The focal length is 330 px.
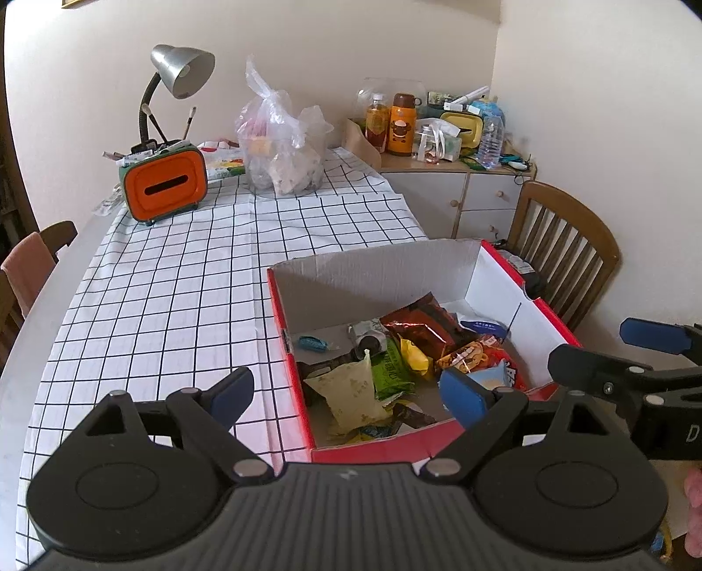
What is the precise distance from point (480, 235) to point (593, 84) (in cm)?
66.9

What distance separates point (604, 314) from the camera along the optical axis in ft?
2.507

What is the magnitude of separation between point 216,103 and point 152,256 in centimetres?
64.2

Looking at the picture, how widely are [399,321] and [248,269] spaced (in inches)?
10.46

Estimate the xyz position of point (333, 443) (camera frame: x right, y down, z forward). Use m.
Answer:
(-0.015, 0.147, 0.298)

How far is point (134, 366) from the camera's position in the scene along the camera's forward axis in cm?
35.3

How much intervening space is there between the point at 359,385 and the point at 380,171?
0.683 m

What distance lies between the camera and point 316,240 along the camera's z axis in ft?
1.923

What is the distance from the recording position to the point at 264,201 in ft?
2.269

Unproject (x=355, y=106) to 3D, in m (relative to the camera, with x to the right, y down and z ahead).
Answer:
(0.024, -0.639, 0.999)

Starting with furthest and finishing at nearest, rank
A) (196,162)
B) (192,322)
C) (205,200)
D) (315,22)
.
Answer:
(315,22) > (205,200) > (196,162) > (192,322)

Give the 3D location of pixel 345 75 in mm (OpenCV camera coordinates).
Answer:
(-9, -723, 921)

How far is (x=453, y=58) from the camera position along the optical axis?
0.946 metres

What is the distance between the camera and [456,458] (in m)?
0.062

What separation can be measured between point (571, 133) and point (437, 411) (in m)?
0.962

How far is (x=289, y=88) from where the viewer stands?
905mm

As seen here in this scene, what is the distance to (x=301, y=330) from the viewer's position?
41.0 cm

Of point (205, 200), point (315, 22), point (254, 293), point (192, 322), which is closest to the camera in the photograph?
point (192, 322)

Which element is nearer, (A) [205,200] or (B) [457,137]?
(A) [205,200]

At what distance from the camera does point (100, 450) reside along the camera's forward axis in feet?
0.173

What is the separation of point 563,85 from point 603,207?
41.6cm

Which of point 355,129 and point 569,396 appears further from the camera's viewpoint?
point 355,129

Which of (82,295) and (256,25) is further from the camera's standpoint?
(256,25)
